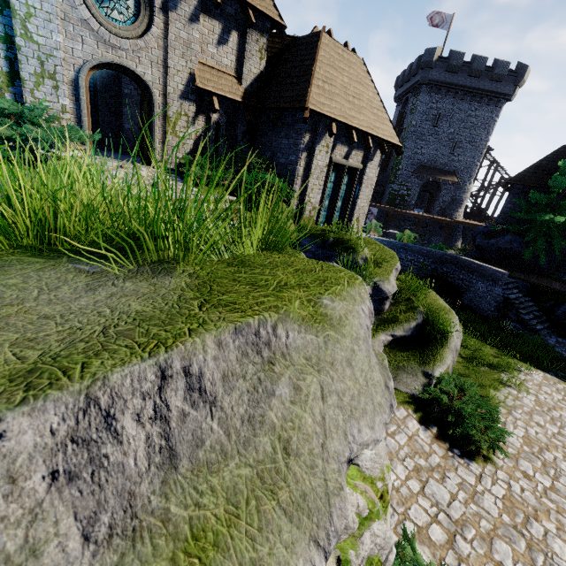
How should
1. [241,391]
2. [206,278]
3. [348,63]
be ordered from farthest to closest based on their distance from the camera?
[348,63] > [206,278] > [241,391]

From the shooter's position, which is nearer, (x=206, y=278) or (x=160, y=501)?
(x=160, y=501)

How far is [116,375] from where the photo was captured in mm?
876

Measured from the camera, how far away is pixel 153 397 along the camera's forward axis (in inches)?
37.3

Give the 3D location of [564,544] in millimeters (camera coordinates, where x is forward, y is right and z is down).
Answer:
(5027, 5004, 4642)

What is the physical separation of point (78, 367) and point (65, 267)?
1.07 metres

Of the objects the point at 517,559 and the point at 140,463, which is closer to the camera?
the point at 140,463

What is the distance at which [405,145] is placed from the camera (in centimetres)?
3519

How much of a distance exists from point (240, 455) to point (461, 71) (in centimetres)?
4390

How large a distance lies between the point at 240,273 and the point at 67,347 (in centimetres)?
104

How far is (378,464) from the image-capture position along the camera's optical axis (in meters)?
1.62

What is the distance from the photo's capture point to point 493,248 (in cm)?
2089

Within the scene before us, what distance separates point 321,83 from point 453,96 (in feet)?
106

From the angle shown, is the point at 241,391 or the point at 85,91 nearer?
the point at 241,391

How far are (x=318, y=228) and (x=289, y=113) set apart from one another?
4623 millimetres

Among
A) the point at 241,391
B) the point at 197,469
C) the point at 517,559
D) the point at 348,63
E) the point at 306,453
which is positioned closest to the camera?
the point at 197,469

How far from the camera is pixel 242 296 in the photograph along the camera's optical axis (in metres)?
1.53

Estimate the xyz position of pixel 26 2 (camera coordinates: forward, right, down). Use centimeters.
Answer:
(707, -642, -702)

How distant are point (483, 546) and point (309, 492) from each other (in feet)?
19.1

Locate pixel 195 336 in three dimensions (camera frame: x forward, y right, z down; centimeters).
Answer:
(114, -35, 22)

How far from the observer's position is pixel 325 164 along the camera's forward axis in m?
11.9

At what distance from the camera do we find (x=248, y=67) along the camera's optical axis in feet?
36.8

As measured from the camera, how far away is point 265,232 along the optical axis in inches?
99.0
